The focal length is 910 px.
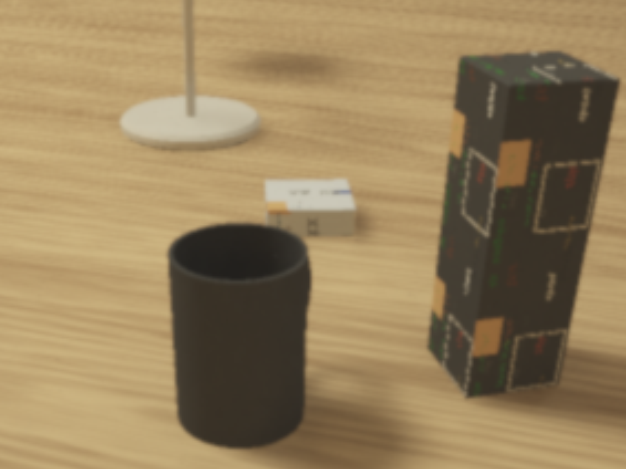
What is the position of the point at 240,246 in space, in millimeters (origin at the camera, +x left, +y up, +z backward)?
(45, -8, -565)

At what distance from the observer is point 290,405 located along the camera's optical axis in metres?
0.539

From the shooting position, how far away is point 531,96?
51.1cm

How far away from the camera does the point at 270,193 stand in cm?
83.6

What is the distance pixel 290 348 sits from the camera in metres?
0.522

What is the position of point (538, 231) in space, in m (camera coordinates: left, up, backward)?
(-0.135, 0.001, -0.550)

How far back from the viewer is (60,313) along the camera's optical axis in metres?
0.679

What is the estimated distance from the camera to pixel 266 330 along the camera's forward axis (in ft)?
1.655

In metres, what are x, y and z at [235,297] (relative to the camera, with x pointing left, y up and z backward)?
(0.042, -0.034, -0.491)

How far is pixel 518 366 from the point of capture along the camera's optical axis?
0.590 m

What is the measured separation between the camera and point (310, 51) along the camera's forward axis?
1444mm

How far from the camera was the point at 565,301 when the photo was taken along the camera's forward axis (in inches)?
22.77
